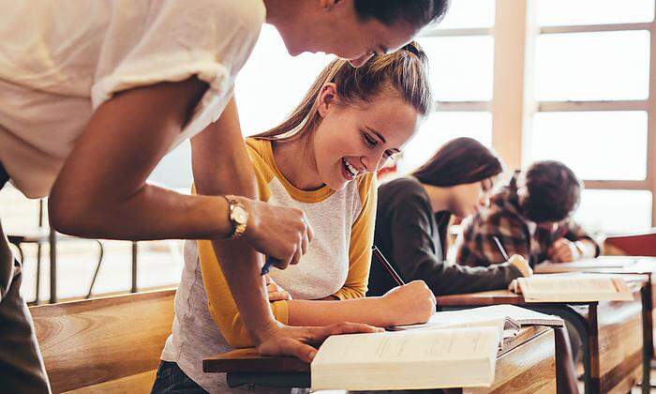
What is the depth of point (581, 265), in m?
2.924
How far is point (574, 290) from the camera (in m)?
2.031
